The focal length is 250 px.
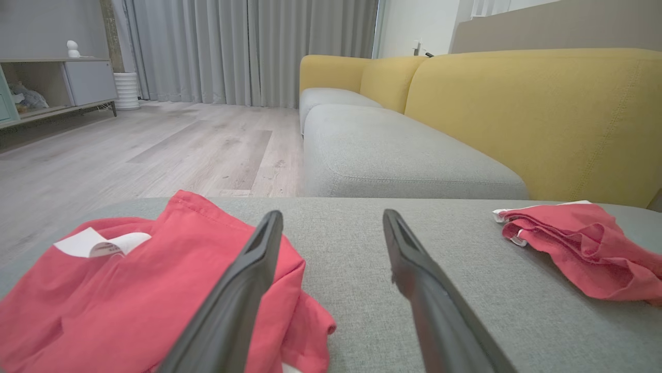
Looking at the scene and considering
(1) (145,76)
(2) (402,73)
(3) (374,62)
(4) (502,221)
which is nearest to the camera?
(4) (502,221)

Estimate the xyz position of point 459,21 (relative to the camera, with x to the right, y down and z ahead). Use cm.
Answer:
(79.3, -109.3, 152.4)

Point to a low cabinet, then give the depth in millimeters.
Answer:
[51, 88], 1686 millimeters

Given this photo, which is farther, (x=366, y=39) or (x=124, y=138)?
(x=366, y=39)

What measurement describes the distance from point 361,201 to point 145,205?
0.305 metres

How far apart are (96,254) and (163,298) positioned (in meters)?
0.061

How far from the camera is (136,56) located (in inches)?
113.46

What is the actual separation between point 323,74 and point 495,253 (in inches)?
107.16

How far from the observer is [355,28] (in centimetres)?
307.9

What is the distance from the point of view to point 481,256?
0.863ft

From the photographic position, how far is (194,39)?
2.903m

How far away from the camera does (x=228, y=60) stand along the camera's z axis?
3050 mm

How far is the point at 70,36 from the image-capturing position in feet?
6.610

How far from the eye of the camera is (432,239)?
0.289 meters

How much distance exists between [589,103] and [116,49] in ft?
11.171

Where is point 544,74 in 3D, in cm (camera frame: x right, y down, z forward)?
(59.3, -34.2, 67.6)

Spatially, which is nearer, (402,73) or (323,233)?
(323,233)

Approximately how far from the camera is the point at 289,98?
333.6 cm
